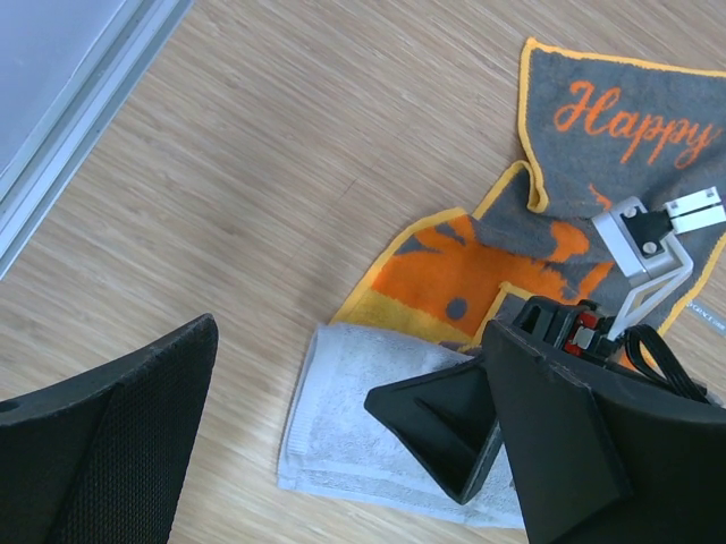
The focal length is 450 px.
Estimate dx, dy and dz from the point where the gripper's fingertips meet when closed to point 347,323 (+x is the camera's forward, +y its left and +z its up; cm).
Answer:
(19.0, 0.9, -1.9)

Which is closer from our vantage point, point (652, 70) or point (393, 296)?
point (393, 296)

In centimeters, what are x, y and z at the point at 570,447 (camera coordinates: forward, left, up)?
(9.1, -4.2, -3.5)

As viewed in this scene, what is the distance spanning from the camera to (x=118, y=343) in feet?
1.070

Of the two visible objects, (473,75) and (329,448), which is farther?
(473,75)

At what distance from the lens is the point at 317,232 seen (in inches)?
14.02

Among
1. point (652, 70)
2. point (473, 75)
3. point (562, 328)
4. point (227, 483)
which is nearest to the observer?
point (562, 328)

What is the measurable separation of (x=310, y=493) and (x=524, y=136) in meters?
0.345

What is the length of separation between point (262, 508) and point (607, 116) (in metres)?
0.448

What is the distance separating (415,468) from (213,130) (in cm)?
30.7

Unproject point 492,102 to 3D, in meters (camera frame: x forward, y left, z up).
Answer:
(0.388, -0.113, 0.151)

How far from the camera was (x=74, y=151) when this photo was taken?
0.328m

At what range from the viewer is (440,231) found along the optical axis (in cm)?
35.5

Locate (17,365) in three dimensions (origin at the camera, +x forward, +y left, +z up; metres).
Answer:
(0.314, 0.247, -0.065)

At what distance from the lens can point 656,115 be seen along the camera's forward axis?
0.415 m

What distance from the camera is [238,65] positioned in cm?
35.1

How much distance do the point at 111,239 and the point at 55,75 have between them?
0.124 m

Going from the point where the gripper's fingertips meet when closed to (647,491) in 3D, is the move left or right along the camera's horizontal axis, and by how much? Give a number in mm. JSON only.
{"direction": "right", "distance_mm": 47}

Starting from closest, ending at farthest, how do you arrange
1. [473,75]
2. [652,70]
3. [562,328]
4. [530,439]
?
[530,439] → [562,328] → [473,75] → [652,70]

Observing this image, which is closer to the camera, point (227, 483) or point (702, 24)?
point (227, 483)

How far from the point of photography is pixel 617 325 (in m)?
0.211

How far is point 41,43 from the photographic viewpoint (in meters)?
0.301

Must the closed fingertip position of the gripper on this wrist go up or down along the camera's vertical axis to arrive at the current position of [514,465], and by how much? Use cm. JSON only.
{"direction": "down", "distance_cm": 3.4}

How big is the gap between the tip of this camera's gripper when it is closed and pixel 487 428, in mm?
97

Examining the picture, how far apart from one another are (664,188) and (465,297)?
218 mm

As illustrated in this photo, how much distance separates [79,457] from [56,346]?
0.988 ft

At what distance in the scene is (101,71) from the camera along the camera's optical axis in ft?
1.085
